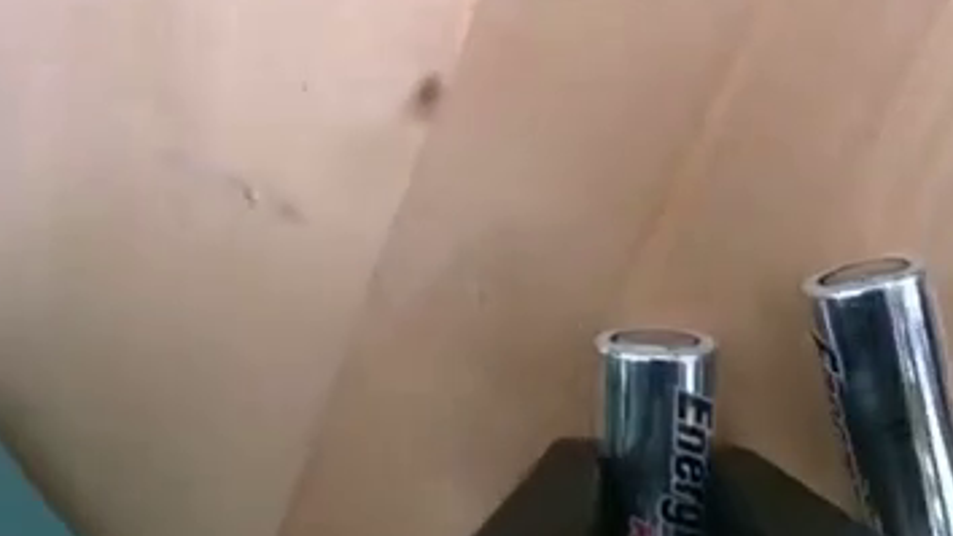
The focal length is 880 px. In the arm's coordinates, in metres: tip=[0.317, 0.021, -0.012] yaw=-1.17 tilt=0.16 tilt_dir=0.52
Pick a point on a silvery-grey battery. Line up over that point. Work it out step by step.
Silvery-grey battery: at (655, 440)
Spot straight below the gripper: (669, 478)
Offset right in the picture ≈ -0.002 m
Offset up in the picture ≈ 0.010 m
Picture right, in the arm's axes = (cos(yaw), sin(yaw)) = (cos(-1.17), sin(-1.17)) = (0.390, -0.921)
Picture up, in the arm's axes = (-sin(yaw), cos(yaw)) = (0.921, 0.390)
Move = offset right × picture right + offset up × picture up = -0.002 × (0.390, -0.921) + 0.010 × (0.921, 0.390) = (0.008, 0.006) m
Goal = tip + move = (0.317, 0.021) + (0.008, 0.006) = (0.325, 0.027) m
Distance to move = √(0.008² + 0.006²) = 0.010 m
Lined up already (within 0.02 m)? 0.010 < 0.02, so yes
